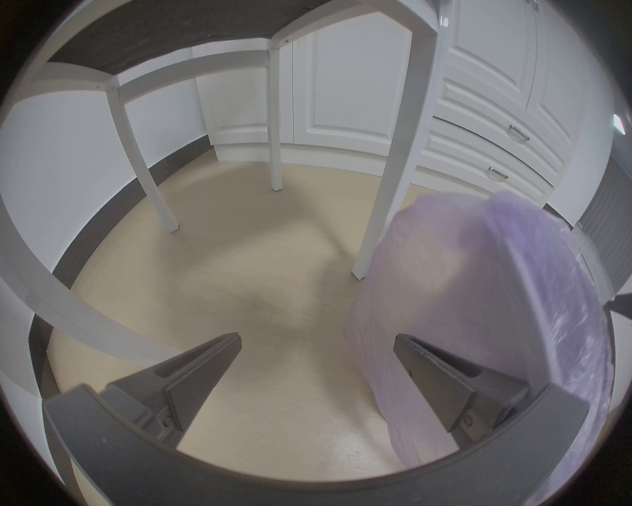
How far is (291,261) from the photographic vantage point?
0.339 m

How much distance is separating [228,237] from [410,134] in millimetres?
395

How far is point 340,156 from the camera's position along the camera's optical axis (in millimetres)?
584

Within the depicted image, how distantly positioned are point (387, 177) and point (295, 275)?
0.744ft

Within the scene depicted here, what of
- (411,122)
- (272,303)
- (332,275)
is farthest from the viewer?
(332,275)

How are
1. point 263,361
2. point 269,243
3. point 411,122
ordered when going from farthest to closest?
point 269,243 > point 263,361 > point 411,122

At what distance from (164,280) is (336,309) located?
369 millimetres

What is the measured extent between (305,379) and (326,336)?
7.1 cm

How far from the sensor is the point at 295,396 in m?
0.189

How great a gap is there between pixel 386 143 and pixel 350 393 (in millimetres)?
674

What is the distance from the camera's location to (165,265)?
318 mm

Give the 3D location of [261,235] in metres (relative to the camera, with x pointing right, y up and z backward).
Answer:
(-0.127, 0.044, -0.383)

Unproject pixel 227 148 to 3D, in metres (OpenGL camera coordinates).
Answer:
(-0.392, 0.471, -0.631)

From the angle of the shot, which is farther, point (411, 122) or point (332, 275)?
point (332, 275)

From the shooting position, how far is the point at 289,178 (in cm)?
56.2

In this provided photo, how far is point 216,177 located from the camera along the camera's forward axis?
0.579 m

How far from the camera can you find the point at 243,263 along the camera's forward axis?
0.331m

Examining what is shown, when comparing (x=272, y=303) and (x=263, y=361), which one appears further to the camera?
(x=272, y=303)

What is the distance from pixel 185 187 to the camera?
1.770ft

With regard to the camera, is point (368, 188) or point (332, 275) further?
point (368, 188)

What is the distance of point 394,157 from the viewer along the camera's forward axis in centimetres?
14.8

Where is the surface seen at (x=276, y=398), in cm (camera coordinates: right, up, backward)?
(-5.3, -19.7, -18.5)

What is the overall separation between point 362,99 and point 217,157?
26.65 inches
